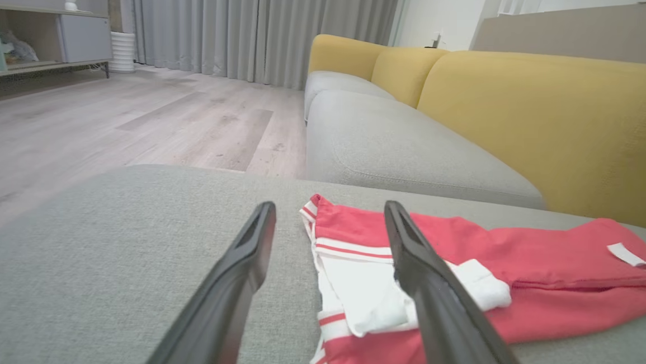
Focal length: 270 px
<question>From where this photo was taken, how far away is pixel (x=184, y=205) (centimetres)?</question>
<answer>~29.8 centimetres</answer>
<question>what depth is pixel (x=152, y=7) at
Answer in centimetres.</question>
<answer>~303.4 centimetres</answer>
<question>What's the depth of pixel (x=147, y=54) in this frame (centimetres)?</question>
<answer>~322.5 centimetres</answer>
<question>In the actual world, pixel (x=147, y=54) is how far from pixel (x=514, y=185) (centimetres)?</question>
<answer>~392.0 centimetres</answer>
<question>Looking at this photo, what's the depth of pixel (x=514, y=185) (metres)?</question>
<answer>~0.641 metres</answer>
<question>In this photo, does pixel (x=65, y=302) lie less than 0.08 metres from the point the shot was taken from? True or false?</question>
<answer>False</answer>
